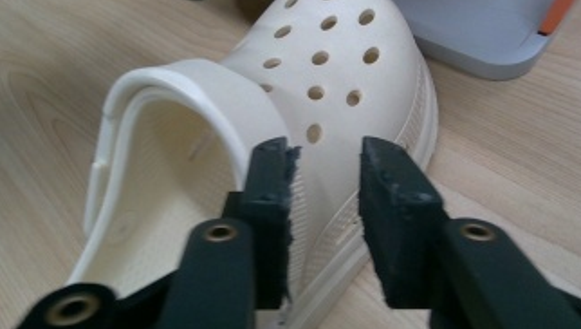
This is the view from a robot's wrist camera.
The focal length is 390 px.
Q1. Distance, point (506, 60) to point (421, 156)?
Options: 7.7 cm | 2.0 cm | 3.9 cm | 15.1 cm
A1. 7.7 cm

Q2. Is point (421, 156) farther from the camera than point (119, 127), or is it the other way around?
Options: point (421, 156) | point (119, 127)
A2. point (421, 156)

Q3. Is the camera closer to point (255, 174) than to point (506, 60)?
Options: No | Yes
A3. Yes

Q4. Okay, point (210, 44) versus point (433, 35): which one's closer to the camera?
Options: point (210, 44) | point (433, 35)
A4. point (433, 35)

